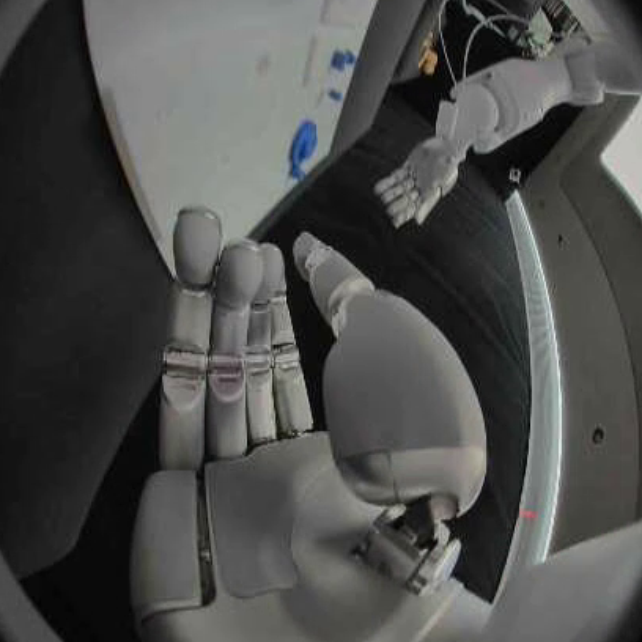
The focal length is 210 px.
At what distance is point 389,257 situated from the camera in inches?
39.09

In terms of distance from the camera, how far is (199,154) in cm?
12.7

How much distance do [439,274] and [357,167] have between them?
0.700 meters

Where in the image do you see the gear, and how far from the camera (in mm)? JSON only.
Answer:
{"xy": [304, 148], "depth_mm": 269}

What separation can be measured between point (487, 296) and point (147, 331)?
1710 millimetres

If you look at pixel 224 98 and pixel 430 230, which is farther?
pixel 430 230

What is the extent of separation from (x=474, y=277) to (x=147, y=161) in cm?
162.8

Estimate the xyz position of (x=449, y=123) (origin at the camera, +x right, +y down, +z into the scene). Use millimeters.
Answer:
(224, -268, 263)

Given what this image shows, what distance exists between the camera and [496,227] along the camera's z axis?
1.689m

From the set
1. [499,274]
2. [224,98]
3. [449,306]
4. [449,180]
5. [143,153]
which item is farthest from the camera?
[499,274]

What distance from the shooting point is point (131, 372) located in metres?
0.184

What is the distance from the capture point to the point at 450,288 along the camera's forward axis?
3.575 ft

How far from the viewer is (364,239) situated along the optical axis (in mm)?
974

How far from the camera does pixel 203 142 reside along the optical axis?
0.405 feet

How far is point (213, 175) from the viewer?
0.155 m

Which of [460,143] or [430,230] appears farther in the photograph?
[430,230]

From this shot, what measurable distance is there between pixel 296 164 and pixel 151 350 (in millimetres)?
285

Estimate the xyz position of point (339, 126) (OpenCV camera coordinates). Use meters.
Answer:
(0.044, -0.345, 0.392)
